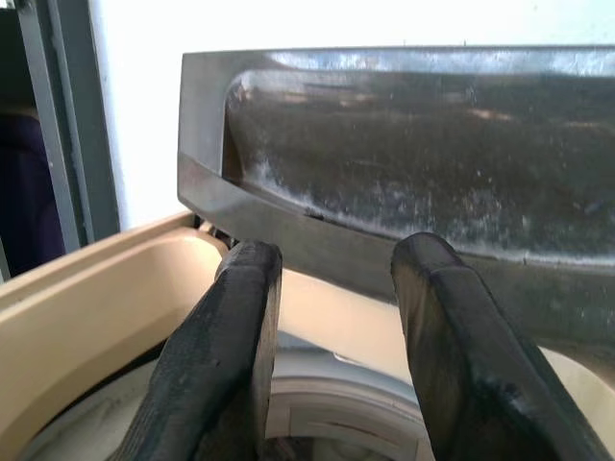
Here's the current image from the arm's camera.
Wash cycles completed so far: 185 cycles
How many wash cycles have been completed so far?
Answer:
So far, 185 wash cycles have been completed.
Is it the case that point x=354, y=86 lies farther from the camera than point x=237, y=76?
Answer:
no
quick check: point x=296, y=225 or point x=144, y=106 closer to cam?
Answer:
Point x=296, y=225 is closer.
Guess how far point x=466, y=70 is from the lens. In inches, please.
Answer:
It's about 9.3 inches away.
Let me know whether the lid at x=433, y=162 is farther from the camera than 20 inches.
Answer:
no
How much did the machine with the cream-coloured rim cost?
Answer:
Can't tell from the photo.
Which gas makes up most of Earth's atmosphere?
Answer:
Nitrogen makes up most of Earth's atmosphere.
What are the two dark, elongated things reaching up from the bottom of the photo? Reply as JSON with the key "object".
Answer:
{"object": "gripper fingers"}
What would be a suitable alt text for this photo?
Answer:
Two dark gripper fingers reach over the cream rim of what looks like an open top-loading washing machine.
